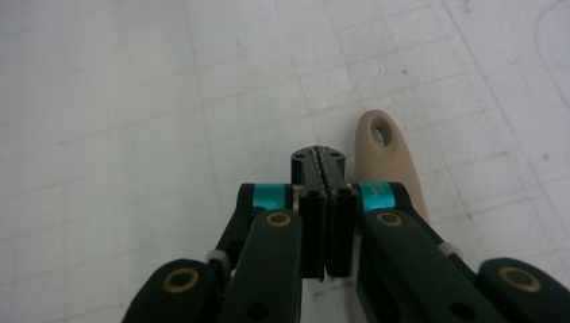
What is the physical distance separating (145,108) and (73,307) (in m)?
0.090

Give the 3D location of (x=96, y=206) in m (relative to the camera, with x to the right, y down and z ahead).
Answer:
(-0.084, 0.020, 0.129)

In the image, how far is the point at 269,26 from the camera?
14.8cm

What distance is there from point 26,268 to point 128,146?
0.216 ft

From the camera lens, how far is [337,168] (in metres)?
0.081

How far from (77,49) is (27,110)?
0.040 m

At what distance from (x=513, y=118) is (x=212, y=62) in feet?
0.450

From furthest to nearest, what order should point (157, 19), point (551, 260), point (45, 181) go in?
point (157, 19) > point (45, 181) > point (551, 260)

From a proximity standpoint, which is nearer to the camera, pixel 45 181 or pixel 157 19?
pixel 45 181

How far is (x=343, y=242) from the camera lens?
7.3 cm

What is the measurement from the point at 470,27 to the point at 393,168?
0.293 ft

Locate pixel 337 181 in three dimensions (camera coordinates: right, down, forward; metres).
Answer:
(0.013, 0.005, 0.076)

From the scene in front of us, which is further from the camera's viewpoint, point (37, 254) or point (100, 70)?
point (100, 70)

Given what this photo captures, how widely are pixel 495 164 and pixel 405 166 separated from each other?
1.73 inches

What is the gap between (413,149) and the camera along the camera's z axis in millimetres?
122

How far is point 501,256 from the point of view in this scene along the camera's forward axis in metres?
0.108

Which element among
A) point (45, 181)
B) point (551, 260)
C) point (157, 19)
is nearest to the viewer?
point (551, 260)

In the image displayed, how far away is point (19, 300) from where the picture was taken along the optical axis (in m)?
0.121

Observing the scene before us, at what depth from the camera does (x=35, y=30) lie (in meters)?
0.165

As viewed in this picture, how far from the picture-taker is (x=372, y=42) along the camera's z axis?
0.139m

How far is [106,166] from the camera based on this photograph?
0.135m

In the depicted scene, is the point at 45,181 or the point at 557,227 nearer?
the point at 557,227

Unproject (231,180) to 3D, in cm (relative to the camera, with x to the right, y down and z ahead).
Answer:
(-2.3, 0.8, 12.6)
